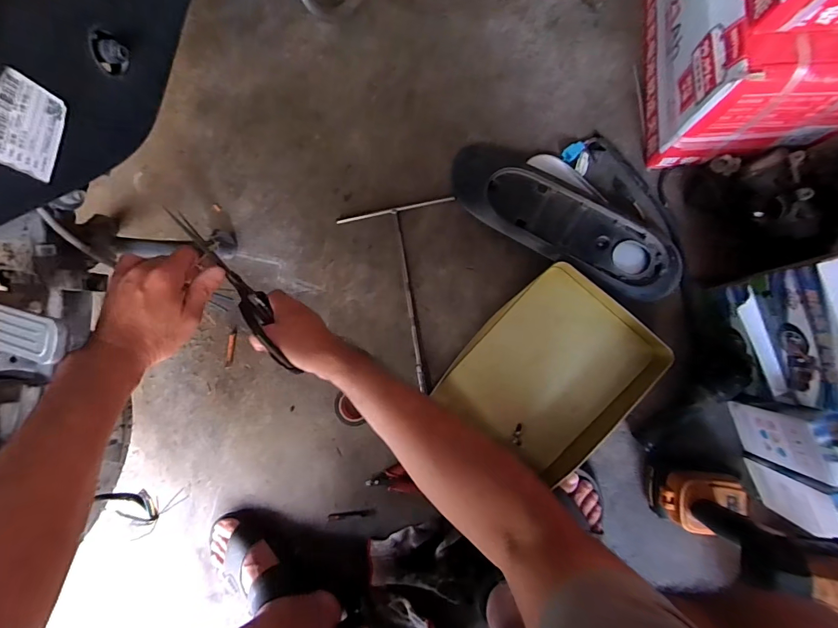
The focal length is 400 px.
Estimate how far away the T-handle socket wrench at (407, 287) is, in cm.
62.9
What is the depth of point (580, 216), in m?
0.574
